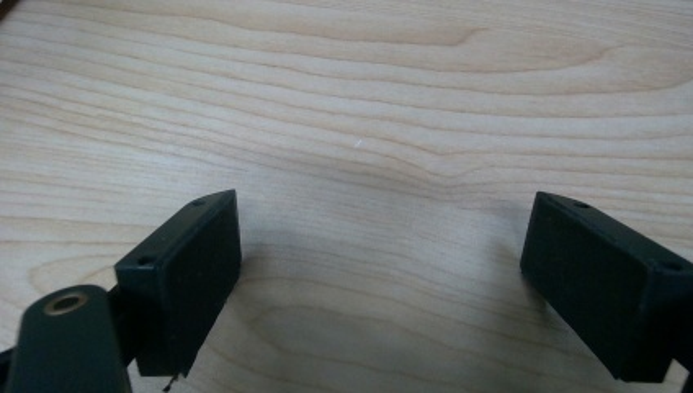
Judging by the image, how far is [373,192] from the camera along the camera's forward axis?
115 mm

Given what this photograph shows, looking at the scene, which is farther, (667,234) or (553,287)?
(667,234)

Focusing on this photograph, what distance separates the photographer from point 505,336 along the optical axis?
9.5 cm

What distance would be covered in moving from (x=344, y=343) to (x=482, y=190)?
6.4cm

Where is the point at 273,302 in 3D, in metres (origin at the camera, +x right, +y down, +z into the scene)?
(-0.020, 0.030, 0.100)

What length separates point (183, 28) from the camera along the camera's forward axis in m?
0.152

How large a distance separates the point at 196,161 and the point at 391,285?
0.077 meters

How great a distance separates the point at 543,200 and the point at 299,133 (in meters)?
0.080

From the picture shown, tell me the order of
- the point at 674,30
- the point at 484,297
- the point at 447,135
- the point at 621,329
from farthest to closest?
the point at 674,30 → the point at 447,135 → the point at 484,297 → the point at 621,329

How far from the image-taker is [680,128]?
0.125 meters

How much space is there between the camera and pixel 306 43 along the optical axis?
0.146m

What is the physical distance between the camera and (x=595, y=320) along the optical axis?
69 millimetres

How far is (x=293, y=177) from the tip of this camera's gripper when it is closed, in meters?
0.030

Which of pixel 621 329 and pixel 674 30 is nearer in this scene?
pixel 621 329

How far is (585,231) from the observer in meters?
0.071

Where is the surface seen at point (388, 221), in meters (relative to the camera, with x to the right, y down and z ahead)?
(0.013, 0.008, 0.110)

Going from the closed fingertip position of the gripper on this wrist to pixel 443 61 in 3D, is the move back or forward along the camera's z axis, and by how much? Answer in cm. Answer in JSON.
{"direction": "forward", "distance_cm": 2.9}

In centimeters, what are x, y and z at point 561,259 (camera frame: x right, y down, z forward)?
(4.7, 1.4, 7.7)

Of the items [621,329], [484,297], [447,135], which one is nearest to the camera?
[621,329]

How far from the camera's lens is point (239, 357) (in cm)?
9.4

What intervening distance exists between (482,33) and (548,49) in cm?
2.7

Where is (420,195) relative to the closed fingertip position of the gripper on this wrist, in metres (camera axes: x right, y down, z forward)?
(0.015, -0.007, 0.002)

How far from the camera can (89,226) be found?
0.111 meters

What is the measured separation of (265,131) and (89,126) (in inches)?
2.56

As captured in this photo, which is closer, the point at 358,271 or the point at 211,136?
the point at 358,271

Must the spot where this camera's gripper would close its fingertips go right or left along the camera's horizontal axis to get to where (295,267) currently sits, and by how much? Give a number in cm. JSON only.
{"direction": "left", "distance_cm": 2.4}

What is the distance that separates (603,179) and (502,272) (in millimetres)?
50
